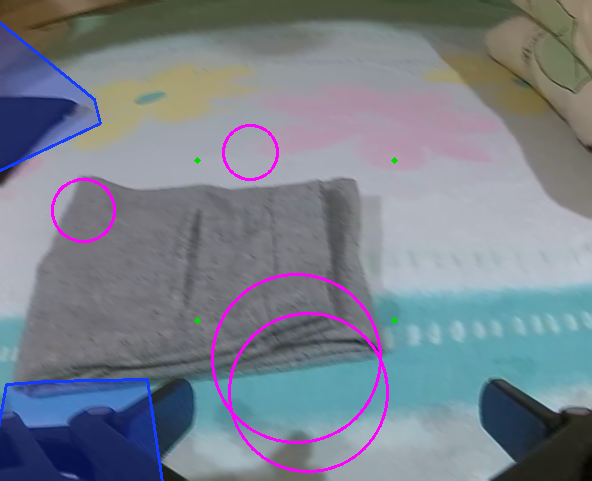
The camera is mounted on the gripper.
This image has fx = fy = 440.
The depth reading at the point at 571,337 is 27 cm.
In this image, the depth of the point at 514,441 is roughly 10 cm.
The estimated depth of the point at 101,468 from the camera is 7 cm.
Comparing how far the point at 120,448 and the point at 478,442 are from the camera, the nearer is the point at 120,448.
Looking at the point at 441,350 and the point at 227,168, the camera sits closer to the point at 441,350.
